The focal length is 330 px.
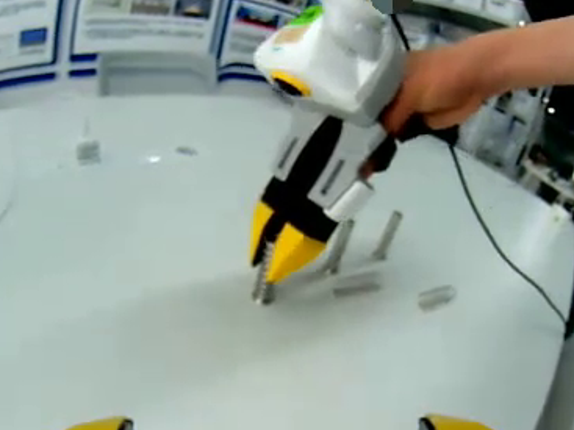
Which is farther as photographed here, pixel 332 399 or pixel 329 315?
pixel 329 315

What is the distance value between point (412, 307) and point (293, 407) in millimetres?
172

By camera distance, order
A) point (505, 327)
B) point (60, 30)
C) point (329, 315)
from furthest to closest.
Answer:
point (60, 30) → point (505, 327) → point (329, 315)

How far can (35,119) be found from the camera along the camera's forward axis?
599 mm

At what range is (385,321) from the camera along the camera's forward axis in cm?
27.4

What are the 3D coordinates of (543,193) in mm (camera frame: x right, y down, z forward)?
(4325, -569, 4399)

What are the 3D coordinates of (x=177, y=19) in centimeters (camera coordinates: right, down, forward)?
(-68.2, -131.4, 182.8)

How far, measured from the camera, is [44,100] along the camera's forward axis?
5.091ft

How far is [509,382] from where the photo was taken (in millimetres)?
232

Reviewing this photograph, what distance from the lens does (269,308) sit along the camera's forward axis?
257mm

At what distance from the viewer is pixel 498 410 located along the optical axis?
0.20 metres

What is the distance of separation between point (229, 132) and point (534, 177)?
18.147 feet

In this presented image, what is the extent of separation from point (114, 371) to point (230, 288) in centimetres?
11.9

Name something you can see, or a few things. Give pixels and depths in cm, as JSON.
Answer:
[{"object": "pin", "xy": [261, 286], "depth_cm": 25.1}]

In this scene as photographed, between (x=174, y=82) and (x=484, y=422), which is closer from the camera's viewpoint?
(x=484, y=422)

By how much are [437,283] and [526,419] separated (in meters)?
0.19

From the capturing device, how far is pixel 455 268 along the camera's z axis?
0.40 meters

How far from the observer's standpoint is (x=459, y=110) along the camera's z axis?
22.0cm
